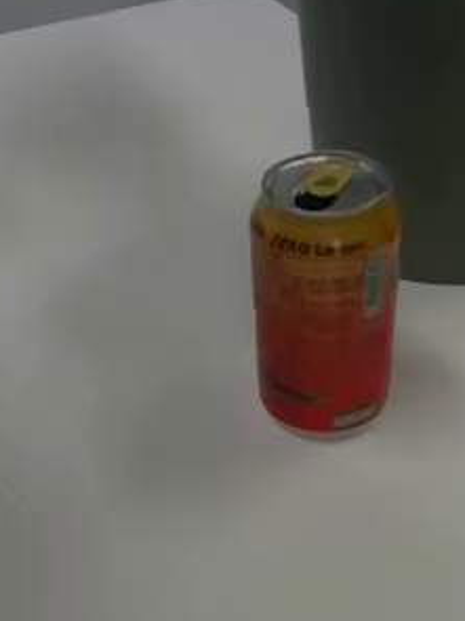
Query: How far from the camera would you say the surface at 144,472 is? Tell me briefly.
Result: Roughly 0.394 m from the viewpoint.
Query: Under 0.8 m from the camera, the surface at 165,436? Yes or no?
Result: yes
Query: Can you tell how far the surface at 28,32 is from the camera? Tell me briefly.
Result: 0.941 m.
Query: Find the distance between the surface at 356,283 and the camera. Tell me briefly.
Result: Somewhere near 0.344 m.
